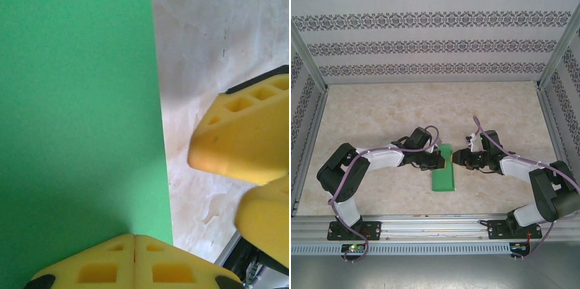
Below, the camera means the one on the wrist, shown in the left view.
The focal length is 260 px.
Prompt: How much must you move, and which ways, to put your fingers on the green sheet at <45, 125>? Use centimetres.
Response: left: 2.0 cm; up: 5.2 cm; back: 1.4 cm

